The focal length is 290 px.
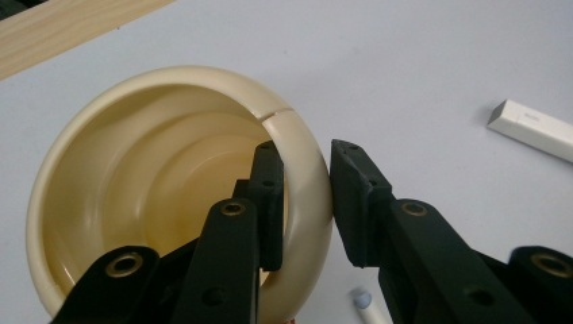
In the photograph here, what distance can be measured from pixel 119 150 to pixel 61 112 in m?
0.152

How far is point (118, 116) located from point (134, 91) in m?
0.022

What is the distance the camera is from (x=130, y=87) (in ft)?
0.390

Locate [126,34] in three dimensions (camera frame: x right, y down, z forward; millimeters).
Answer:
(-149, -120, 273)

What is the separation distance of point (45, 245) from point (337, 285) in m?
0.167

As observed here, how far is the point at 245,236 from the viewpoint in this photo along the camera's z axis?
2.49 inches

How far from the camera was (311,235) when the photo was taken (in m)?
0.093

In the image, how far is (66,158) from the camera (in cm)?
12.7

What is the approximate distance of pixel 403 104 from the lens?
0.808ft

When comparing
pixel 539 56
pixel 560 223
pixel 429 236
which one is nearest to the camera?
pixel 429 236

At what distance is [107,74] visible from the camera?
0.850ft

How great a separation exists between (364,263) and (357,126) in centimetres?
17.4

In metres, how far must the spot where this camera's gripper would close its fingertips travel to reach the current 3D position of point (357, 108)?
0.151

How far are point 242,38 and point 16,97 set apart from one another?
0.665ft

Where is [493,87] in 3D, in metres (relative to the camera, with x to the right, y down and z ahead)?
(0.180, -0.065, 0.251)

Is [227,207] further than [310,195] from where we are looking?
No

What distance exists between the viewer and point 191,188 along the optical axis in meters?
0.170

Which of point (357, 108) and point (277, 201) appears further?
point (357, 108)

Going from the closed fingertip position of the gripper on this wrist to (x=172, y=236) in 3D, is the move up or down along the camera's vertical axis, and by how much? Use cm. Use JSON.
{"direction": "down", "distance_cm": 3.7}

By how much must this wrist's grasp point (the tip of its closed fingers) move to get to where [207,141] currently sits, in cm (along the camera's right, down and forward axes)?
(-5.4, -1.8, 5.3)

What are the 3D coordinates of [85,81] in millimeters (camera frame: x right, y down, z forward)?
(-177, -71, 257)

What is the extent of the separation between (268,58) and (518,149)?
221 millimetres

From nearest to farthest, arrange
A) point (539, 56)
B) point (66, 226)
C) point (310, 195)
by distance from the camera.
point (310, 195), point (66, 226), point (539, 56)

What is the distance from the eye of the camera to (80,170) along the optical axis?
13.5 cm

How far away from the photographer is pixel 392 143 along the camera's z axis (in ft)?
0.773

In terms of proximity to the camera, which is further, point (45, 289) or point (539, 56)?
point (539, 56)

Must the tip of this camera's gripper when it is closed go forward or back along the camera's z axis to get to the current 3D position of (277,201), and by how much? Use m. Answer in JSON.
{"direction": "back", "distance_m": 0.034}
